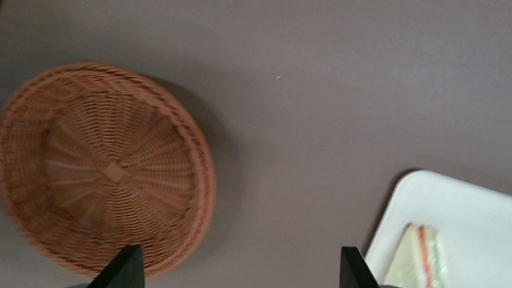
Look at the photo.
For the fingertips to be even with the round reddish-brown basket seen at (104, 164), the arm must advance 11.6 inches.
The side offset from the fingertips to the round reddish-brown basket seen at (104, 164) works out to 8.4 inches to the left.
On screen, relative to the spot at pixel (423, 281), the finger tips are higher.
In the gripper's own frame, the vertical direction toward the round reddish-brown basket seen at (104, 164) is down.
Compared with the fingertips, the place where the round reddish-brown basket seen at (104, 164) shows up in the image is higher.
